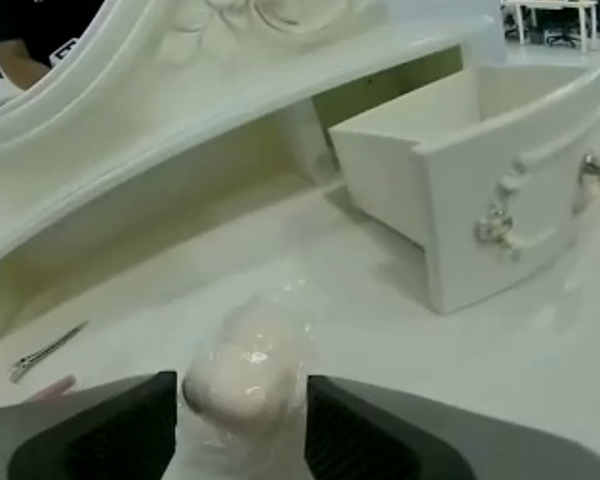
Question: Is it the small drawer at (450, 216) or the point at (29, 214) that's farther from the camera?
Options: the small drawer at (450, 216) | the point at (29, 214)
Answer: the point at (29, 214)

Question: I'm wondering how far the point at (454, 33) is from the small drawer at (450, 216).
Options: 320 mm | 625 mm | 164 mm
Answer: 164 mm

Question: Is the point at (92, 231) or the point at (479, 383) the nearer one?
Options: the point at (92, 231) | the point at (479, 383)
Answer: the point at (479, 383)

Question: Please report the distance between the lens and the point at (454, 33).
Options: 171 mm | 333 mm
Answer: 171 mm

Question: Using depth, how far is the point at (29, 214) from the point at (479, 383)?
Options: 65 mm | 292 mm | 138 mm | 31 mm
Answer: 292 mm

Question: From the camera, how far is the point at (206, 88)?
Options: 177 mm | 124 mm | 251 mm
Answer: 251 mm

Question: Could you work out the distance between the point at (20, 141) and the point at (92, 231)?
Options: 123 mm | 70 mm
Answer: 123 mm

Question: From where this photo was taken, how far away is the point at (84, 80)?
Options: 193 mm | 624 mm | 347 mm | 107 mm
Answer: 193 mm

